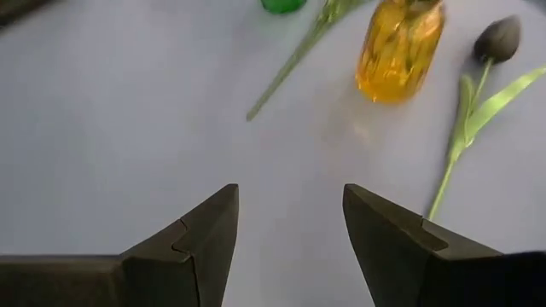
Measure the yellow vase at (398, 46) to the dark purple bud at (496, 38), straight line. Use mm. 130 mm
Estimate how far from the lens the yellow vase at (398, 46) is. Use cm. 20.9 cm
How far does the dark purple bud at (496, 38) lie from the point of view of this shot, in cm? 26.0 cm
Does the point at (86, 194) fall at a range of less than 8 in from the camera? No
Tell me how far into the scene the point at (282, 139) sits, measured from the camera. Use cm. 29.0 cm
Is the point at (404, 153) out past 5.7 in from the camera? Yes
